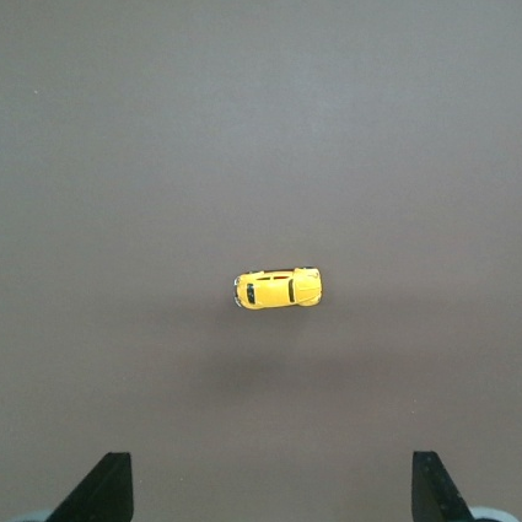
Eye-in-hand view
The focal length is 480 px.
Tell me how the hand must move, in its own frame, to be at the yellow beetle car. Report lengths in mm.

36 millimeters left, 13 millimeters up, 420 millimeters forward

